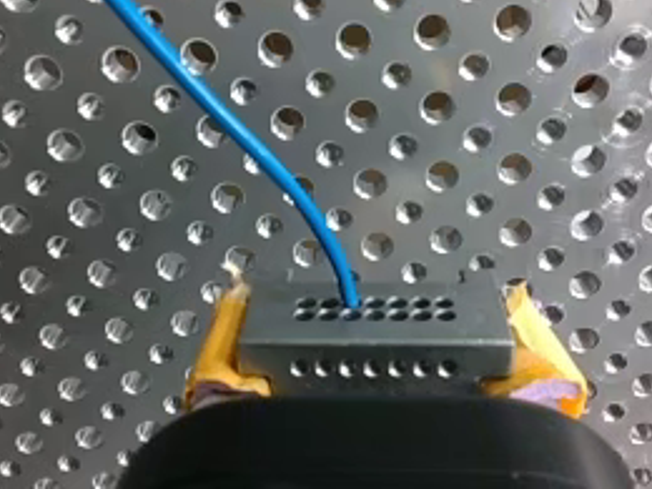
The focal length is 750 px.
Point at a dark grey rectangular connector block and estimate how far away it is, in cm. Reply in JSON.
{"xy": [425, 342], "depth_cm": 11.2}
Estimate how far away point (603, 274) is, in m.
0.23
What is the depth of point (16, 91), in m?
0.20
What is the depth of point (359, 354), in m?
0.11
